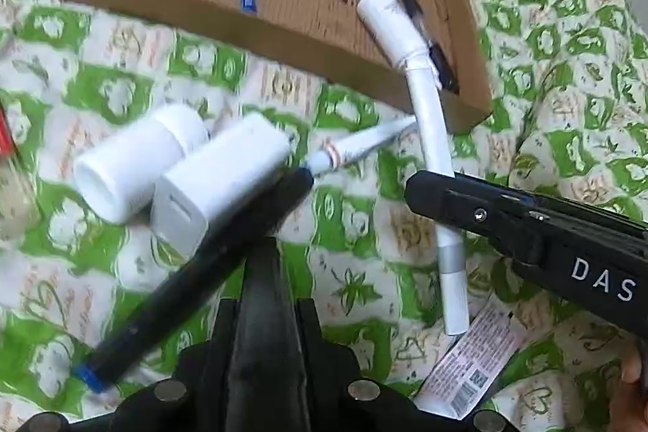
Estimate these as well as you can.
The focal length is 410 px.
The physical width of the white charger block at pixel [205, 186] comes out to 2.7 cm.
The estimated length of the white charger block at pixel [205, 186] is 7.0 cm.
